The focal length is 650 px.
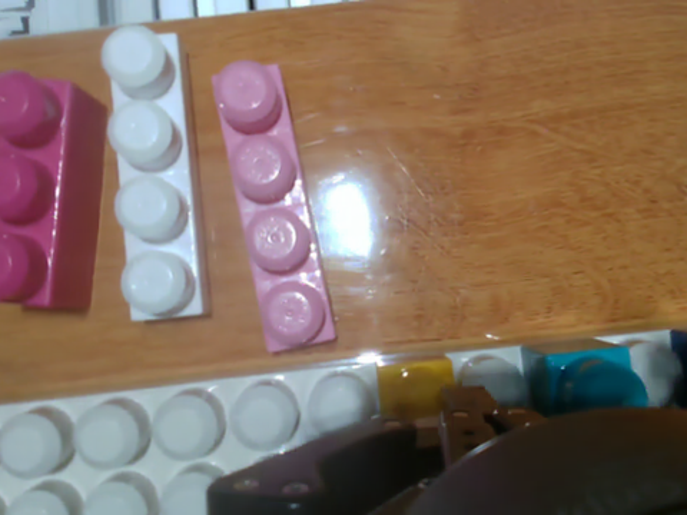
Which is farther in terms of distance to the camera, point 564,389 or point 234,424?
point 234,424

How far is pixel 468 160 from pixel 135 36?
15.7cm

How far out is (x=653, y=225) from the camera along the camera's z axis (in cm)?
30.1

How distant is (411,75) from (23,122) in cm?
16.9

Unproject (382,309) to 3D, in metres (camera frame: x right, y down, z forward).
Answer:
(0.018, 0.024, 0.302)

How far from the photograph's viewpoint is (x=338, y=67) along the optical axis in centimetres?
30.9

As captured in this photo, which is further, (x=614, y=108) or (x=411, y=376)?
(x=614, y=108)

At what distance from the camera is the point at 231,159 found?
10.74 inches

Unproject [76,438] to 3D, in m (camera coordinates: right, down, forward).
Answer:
(-0.107, 0.072, 0.262)

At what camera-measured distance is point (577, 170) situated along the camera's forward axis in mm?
304

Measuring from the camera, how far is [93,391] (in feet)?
0.996

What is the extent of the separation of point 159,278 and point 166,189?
3.7cm

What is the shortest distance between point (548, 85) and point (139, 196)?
7.61 inches

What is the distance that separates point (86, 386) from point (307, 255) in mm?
124

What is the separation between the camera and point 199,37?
1.023 feet

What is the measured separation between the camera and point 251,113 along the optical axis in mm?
272

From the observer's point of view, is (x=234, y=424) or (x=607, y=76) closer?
(x=234, y=424)

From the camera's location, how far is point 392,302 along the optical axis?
30.2cm

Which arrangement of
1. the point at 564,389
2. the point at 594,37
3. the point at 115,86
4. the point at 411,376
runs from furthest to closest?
the point at 594,37 → the point at 115,86 → the point at 411,376 → the point at 564,389

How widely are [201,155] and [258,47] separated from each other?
2.29 inches

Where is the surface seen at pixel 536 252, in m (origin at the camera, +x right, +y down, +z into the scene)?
(0.090, -0.002, 0.302)

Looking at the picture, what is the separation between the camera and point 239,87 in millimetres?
271

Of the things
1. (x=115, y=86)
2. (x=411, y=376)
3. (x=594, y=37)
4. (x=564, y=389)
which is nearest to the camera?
(x=564, y=389)
